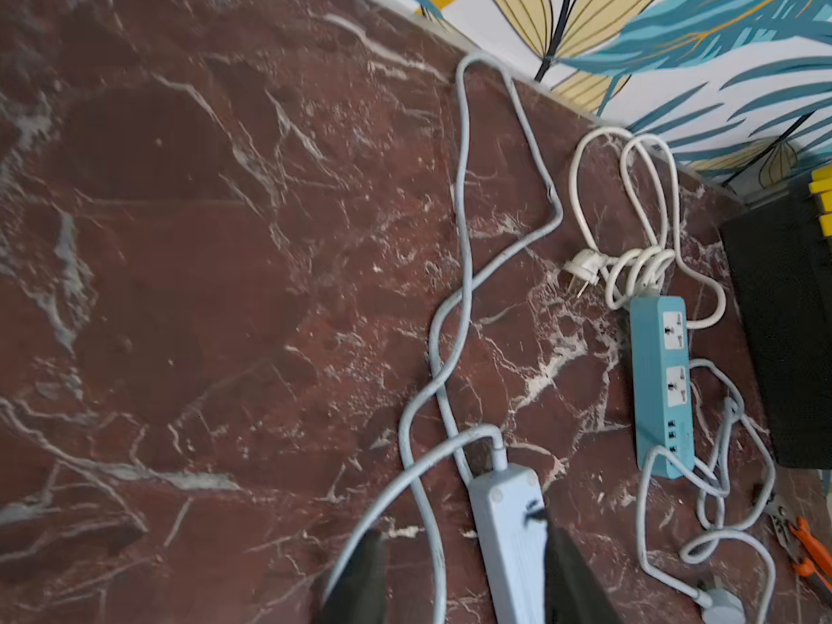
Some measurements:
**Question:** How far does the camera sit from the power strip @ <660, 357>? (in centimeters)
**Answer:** 44.1 cm

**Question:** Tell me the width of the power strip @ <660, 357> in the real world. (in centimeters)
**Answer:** 5.4 cm

